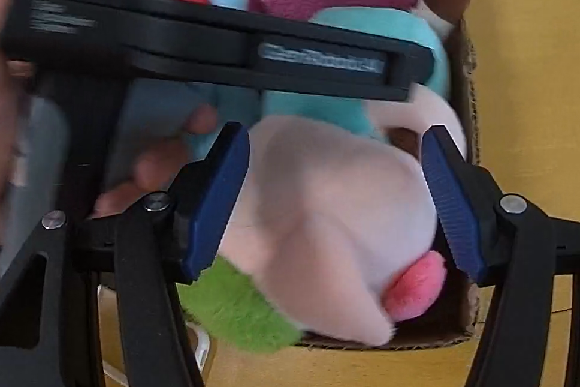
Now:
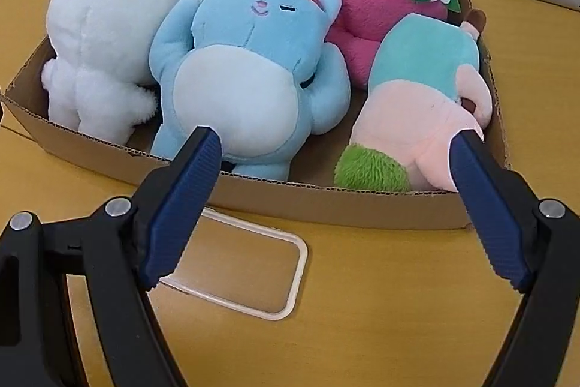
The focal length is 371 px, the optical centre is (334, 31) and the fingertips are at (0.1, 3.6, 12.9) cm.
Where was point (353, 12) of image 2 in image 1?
[269, 7]
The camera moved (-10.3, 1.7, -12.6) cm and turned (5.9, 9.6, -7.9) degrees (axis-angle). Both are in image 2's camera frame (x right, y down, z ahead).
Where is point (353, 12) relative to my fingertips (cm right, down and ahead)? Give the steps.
Same point in image 1: (269, 7)
Lens distortion: small
With the camera's turn undone = (269, 7) rotated by (-5.9, -9.6, 7.9) degrees = (204, 32)
Parallax in x = 204 - 353 = -149 px
Pixels from centre = 204 - 334 = -130 px
Depth = (focal length · move right - pixels from centre · move ahead) / parallax = (371 · (-10.3) - (-130) · (-12.6)) / (-149) = (-3821.3 - 1638) / (-149) = -5459.3 / (-149) = 36.6 cm
Right of the camera = (x - centre x) · depth / focal length = (353 - 334) · 36.6 / 371 = 1.9 cm
Down from the camera = (y - centre y) · depth / focal length = (12 - 31) · 36.6 / 371 = -1.9 cm
From the fingertips = (right, down, depth) - fingertips = (1.9, -1.9, 36.6) - (0.1, 3.6, 12.9) = (1.8, -5.5, 23.7) cm
Would the fingertips close on that exact spot? no
